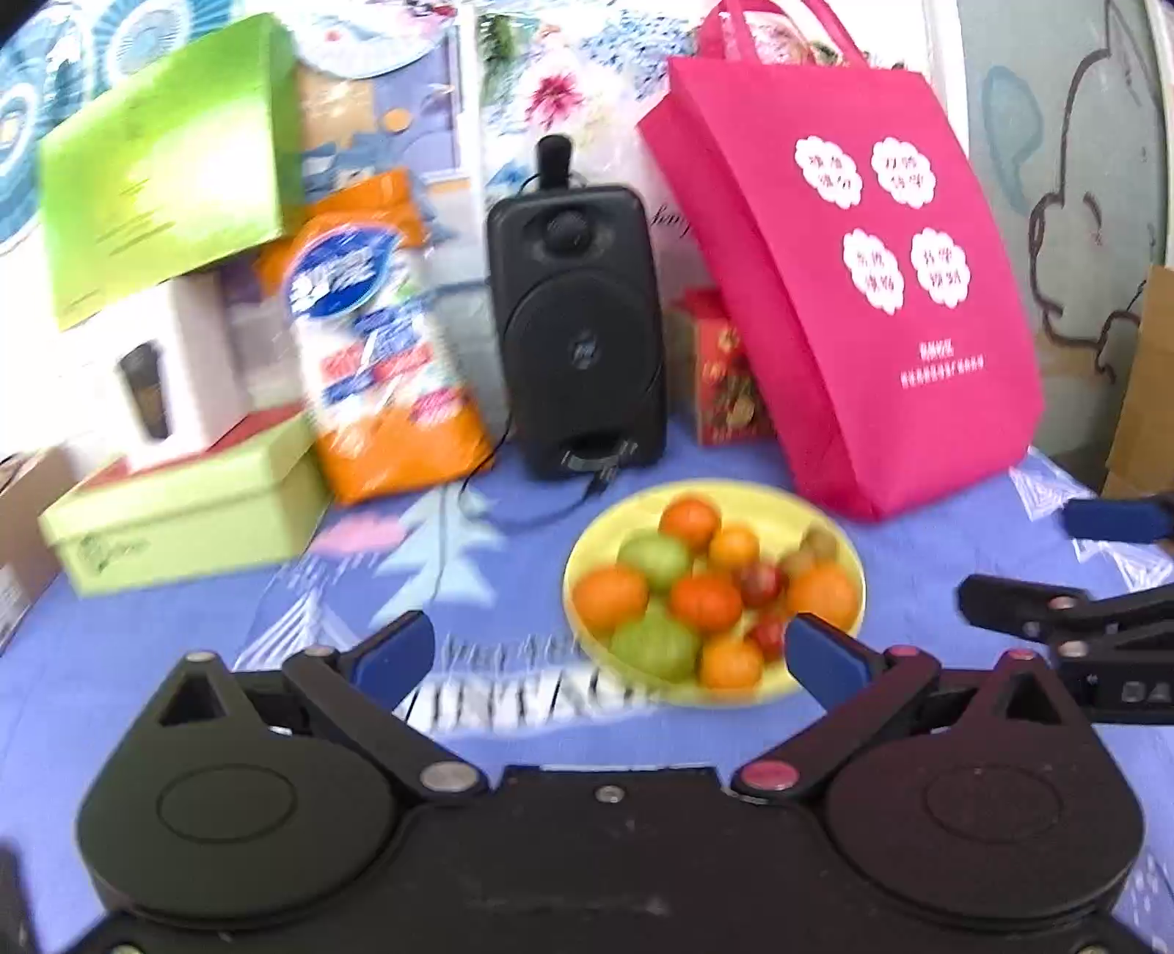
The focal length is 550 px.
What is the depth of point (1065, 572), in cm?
28.0
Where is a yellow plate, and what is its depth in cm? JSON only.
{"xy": [780, 518], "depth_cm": 35.9}
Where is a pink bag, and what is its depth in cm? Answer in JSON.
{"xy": [829, 194], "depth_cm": 34.9}
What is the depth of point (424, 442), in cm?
42.1
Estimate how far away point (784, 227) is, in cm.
32.8
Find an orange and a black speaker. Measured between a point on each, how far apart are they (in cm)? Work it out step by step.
Orange: pixel (609, 597), depth: about 27.9 cm
Black speaker: pixel (572, 276), depth: about 36.0 cm
Gap across the image: about 20.4 cm
Depth gap = 36.0 - 27.9 = 8.1 cm
Straight-line distance = sqrt(gap across the image^2 + depth gap^2) = sqrt(20.4^2 + 8.1^2) = 21.9 cm
